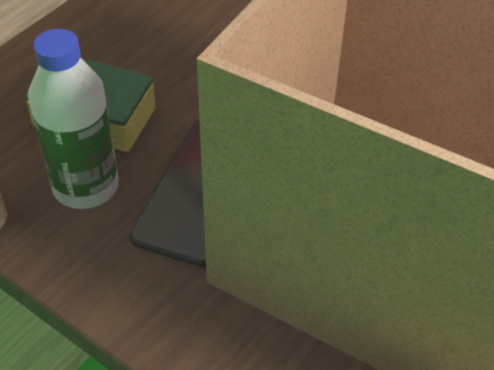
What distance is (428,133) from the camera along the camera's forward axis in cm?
67.4

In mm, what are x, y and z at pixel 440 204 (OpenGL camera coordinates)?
(101, -10, -433)

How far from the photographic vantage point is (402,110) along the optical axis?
67.2 cm

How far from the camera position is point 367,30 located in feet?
2.085

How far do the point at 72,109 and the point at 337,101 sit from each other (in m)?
0.232

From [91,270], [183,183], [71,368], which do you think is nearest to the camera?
[91,270]

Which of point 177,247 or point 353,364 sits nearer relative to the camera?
point 353,364

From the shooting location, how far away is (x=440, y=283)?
47.7 centimetres

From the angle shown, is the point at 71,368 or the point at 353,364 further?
the point at 71,368

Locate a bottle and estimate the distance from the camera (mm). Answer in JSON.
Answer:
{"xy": [72, 122], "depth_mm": 595}

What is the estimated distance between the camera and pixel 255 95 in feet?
1.482

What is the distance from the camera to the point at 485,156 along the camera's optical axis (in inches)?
25.92

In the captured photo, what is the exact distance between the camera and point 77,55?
1.890 ft

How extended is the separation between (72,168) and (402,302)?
27.2cm

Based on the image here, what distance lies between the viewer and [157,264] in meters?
0.634

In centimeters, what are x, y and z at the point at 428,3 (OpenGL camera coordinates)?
(12.8, 12.9, -59.0)

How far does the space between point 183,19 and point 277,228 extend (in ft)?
1.197

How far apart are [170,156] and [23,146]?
127mm
